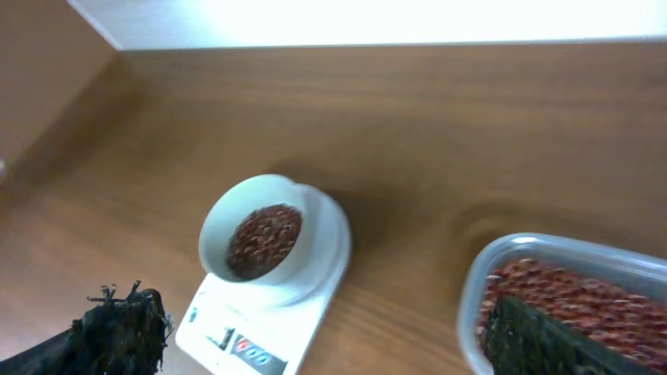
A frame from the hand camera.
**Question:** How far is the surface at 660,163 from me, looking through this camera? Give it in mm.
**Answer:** 321

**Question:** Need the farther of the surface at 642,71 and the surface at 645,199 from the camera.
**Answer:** surface at 642,71

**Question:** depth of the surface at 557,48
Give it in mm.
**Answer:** 432

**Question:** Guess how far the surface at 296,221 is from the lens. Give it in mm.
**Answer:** 372

